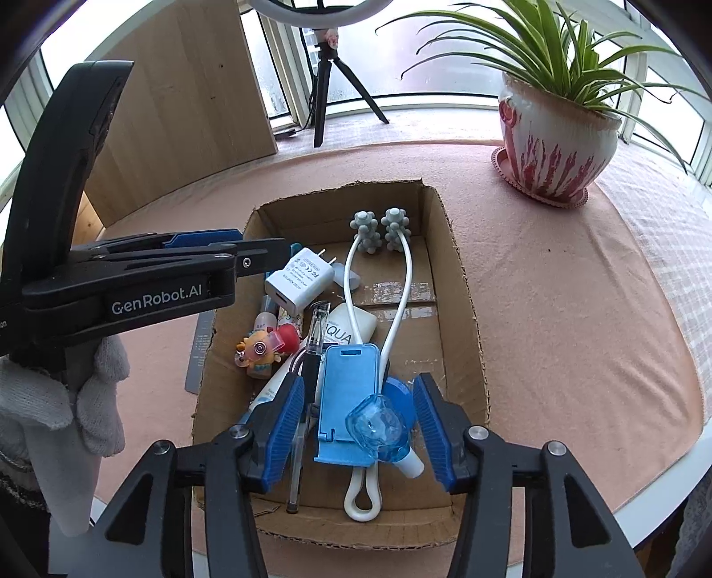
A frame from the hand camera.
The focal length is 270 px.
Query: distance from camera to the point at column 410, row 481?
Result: 15.7 cm
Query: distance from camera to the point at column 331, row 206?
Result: 24.2 cm
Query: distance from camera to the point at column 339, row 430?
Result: 15.1 cm
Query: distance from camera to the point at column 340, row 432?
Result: 15.0 cm
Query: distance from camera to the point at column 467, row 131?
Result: 38.5 cm
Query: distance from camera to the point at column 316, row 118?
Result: 37.9 cm
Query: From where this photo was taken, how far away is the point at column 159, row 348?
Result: 25.4 cm
